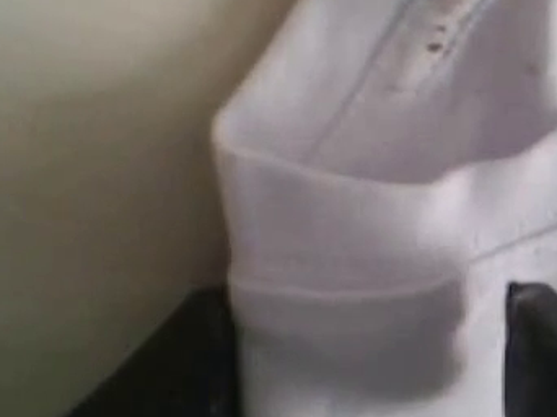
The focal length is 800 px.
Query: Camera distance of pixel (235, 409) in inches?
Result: 4.6 inches
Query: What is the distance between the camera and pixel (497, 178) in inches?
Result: 4.7 inches
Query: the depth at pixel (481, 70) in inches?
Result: 4.7 inches
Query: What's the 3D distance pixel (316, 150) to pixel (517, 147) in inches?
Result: 1.3 inches
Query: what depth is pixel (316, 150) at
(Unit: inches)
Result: 4.5 inches
